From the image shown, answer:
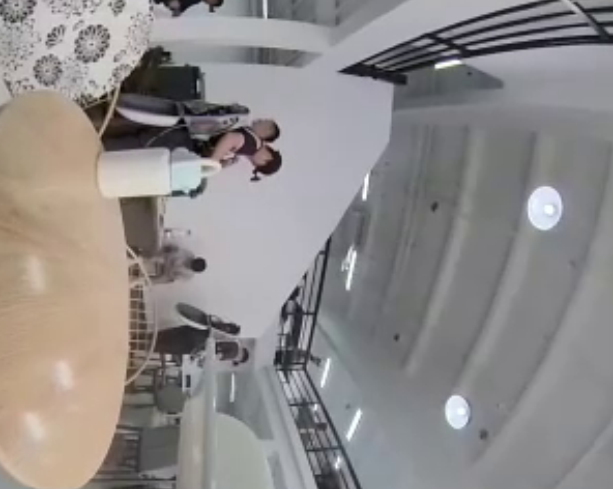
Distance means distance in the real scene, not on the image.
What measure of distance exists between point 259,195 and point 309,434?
405.7 cm

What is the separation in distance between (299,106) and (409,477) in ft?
19.144

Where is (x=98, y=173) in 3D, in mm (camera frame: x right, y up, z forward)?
(-329, 142, 463)

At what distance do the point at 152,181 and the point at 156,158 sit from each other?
39mm

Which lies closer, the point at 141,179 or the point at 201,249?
the point at 141,179

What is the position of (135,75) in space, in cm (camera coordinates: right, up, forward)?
(-145.1, 172.5, 273.3)

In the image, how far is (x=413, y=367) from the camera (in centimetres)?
591.6

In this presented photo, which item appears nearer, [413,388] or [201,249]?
[201,249]

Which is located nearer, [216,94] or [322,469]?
[216,94]

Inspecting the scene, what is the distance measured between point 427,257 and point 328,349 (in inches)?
109.20

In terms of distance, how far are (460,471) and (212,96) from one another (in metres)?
6.118

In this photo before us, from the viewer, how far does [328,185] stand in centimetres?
444.3

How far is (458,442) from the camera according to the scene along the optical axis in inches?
173.18

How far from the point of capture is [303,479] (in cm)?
343.3

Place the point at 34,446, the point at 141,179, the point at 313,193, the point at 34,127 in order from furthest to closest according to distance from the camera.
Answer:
the point at 313,193 → the point at 141,179 → the point at 34,127 → the point at 34,446

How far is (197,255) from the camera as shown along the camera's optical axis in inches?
151.74

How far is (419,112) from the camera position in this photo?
5.649m

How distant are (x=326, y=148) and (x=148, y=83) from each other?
227.6 cm

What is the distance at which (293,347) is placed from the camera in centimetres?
608.0

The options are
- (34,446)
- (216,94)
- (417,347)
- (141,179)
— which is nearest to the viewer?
(34,446)

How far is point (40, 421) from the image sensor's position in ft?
0.655

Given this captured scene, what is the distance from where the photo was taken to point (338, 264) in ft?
22.339

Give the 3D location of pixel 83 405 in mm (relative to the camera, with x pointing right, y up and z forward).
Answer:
(-300, -210, 315)
